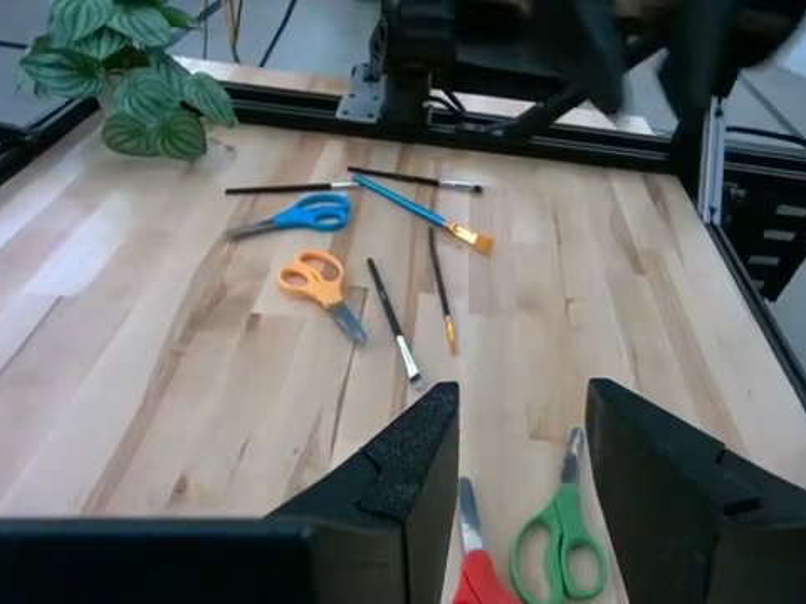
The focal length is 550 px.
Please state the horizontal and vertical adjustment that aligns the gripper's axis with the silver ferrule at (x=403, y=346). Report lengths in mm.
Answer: 65 millimeters left, 118 millimeters down
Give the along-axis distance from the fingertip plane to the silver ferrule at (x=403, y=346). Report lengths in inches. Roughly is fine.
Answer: Approx. 11 inches
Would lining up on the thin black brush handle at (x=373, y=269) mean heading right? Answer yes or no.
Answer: No
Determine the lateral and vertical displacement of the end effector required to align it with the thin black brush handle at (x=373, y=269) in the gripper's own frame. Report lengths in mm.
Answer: 101 millimeters left, 80 millimeters down
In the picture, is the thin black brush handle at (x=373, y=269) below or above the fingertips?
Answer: Above
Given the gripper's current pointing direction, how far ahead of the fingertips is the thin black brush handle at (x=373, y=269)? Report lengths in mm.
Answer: Approx. 374 millimeters
